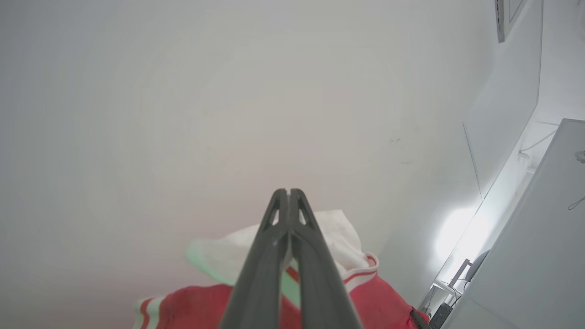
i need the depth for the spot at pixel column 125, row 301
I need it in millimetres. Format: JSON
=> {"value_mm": 212}
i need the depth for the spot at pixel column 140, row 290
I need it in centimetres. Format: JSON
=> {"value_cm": 21.6}
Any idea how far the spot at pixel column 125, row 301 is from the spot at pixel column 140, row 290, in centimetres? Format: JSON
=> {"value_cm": 1.6}
